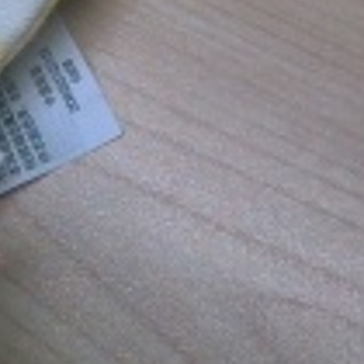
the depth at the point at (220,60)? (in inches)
4.3 in
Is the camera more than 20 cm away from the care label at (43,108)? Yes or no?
no
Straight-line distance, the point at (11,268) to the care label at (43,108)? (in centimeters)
2.3 cm
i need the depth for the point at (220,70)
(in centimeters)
10.9 cm
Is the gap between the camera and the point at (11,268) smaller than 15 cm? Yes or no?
yes
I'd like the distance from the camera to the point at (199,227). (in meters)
0.101 m
